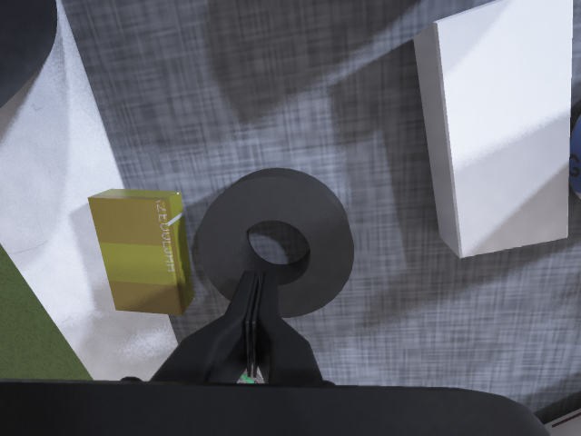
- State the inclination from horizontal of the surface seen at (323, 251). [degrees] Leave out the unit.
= 0
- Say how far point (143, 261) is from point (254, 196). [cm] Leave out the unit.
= 6.5
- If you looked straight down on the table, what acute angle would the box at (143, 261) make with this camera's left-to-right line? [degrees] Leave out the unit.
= 89
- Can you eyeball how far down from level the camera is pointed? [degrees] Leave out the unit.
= 69
